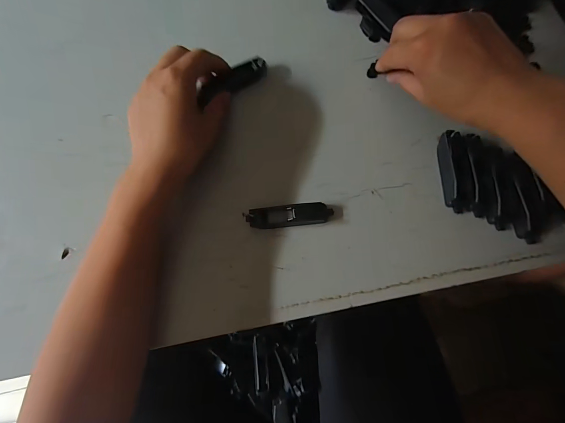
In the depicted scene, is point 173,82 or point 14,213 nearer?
point 173,82

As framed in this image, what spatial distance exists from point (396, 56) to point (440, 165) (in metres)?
0.112

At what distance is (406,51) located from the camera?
245 mm

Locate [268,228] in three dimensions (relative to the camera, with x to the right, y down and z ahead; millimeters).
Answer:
(-13, 14, 279)

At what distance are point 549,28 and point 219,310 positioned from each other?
0.449 metres

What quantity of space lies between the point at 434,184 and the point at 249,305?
0.206 metres

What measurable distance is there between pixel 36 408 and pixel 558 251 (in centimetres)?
41.6

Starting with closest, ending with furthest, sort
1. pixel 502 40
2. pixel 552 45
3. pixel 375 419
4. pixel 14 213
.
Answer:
pixel 502 40 < pixel 14 213 < pixel 552 45 < pixel 375 419

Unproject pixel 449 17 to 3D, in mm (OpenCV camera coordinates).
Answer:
(120, -140, 229)

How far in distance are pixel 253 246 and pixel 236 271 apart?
2.6 cm

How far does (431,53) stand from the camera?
23.0 cm

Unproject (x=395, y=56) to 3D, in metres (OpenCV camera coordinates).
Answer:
(0.092, -0.127, 0.259)

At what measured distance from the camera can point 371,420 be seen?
0.403 m

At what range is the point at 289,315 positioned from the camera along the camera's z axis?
0.898 feet

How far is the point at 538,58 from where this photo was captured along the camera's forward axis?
342 millimetres

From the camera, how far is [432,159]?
1.021 ft

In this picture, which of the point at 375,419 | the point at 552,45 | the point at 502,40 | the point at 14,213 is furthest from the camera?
the point at 375,419

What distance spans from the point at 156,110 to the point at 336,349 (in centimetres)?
35.9

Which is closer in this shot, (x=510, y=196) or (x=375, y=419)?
(x=510, y=196)

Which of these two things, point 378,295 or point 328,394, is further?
point 328,394

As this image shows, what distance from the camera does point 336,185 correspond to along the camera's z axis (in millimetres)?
305

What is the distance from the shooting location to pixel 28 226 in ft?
0.890

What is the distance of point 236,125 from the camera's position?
29.5 cm
